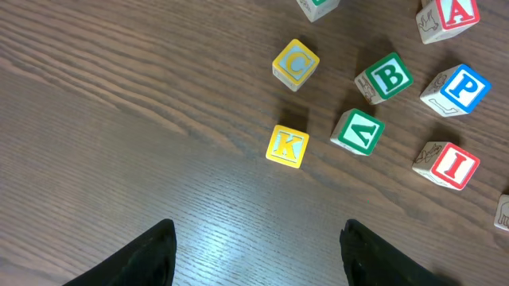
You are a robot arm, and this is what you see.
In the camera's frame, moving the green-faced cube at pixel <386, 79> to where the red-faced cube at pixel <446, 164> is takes 0.048 m to the right, 0.070 m down and 0.004 m back.
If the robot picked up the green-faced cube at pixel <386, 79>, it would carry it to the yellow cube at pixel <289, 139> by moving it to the left in the frame.
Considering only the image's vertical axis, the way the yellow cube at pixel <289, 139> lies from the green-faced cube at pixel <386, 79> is down.
